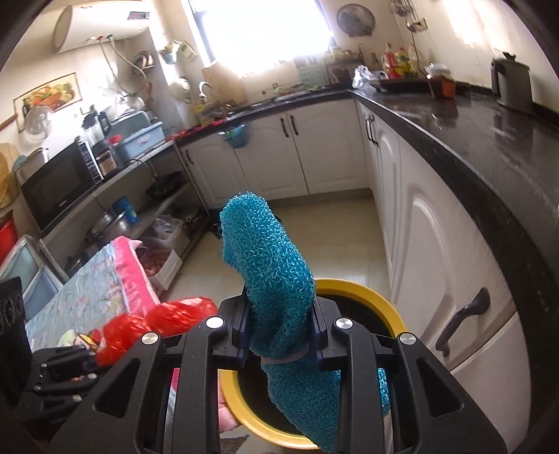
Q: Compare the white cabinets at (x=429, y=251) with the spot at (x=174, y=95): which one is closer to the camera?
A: The white cabinets at (x=429, y=251).
